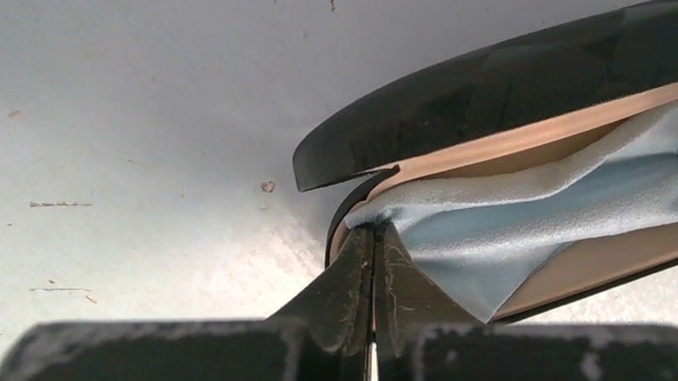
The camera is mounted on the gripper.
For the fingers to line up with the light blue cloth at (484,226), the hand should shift 3.4 cm right.
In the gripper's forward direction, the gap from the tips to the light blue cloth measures 0.5 cm.
